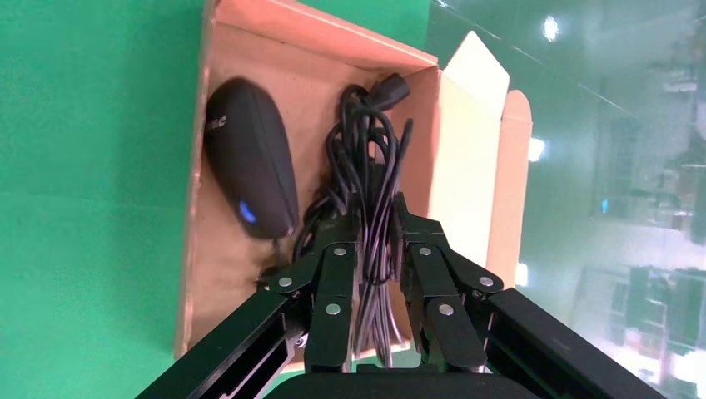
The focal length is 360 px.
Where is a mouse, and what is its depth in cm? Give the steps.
Position in the image: (246, 143)
Edge pixels: (230, 79), (267, 239)
Span in the image = √((267 − 230)² + (239 − 79)²) = 164 px
Real span ≈ 11.0 cm
Depth = focal length × real span ÷ span in the image = 360 × 11.0 ÷ 164 = 24.1 cm
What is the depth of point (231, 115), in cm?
22.2
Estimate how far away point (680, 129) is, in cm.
82.2
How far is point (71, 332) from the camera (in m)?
0.21
